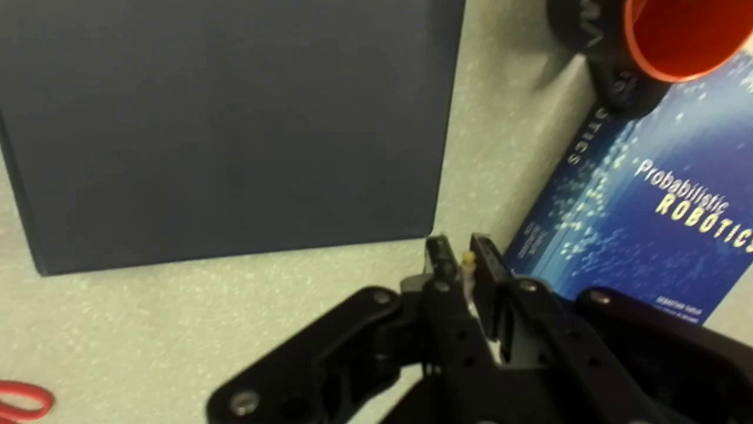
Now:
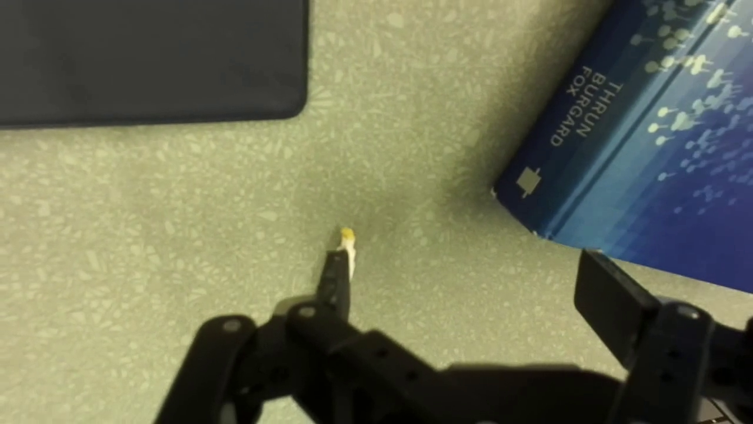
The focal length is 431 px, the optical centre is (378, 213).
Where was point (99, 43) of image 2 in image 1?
[359, 214]
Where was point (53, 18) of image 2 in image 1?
[346, 206]
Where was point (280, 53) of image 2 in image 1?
[424, 212]
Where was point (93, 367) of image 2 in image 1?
hidden
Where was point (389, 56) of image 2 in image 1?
[468, 209]
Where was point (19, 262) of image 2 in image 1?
[289, 308]
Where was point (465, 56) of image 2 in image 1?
[502, 207]
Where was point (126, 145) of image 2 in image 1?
[351, 252]
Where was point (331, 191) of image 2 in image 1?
hidden
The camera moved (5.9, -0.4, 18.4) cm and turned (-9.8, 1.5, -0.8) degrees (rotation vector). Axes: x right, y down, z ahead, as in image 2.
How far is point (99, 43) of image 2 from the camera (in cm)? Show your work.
Same point in image 1: (359, 214)
Lens distortion: small
Without the rotation = (359, 214) rotated by (9.8, -1.5, 0.8) degrees = (348, 139)
Parallax in x = 348 - 99 = 249 px
Pixels from centre = 348 - 378 = -30 px
Depth = (focal length * move right - pixels from centre * move ahead) / parallax = (431 * 5.9 - (-30) * 18.4) / 249 = (2542.9 - (-552)) / 249 = 3094.9 / 249 = 12.4 cm
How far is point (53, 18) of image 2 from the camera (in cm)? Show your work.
Same point in image 1: (346, 206)
Lens distortion: small
Without the rotation = (346, 206) rotated by (9.8, -1.5, 0.8) degrees = (335, 131)
Parallax in x = 335 - 53 = 282 px
Pixels from centre = 335 - 378 = -43 px
Depth = (focal length * move right - pixels from centre * move ahead) / parallax = (431 * 5.9 - (-43) * 18.4) / 282 = (2542.9 - (-791.2)) / 282 = 3334.1 / 282 = 11.8 cm
